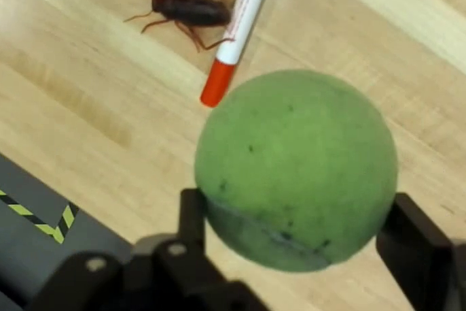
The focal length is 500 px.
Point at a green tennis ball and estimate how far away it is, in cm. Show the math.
Location: (295, 159)
Opposite edges: (266, 74), (328, 265)
Span in the image = √((328 − 266)² + (265 − 74)²) = 201 px
Real span ≈ 5.9 cm
Depth = focal length × real span ÷ span in the image = 500 × 5.9 ÷ 201 = 14.7 cm
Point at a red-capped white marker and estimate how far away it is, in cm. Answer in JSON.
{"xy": [247, 8], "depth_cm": 32.0}
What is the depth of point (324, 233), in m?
0.137
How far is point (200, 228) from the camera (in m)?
0.135
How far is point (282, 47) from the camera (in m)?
0.343
